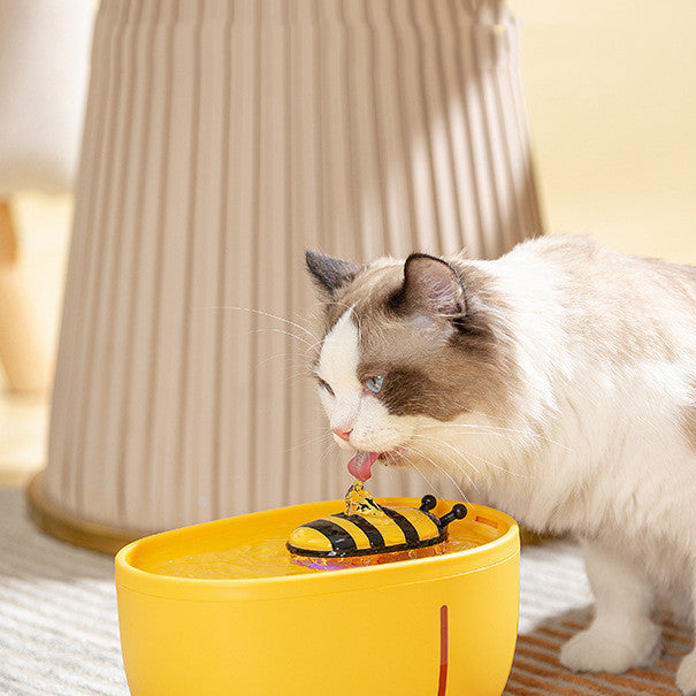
The camera depth at the yellow plastic bowl at (315, 648) is 42.1 inches.
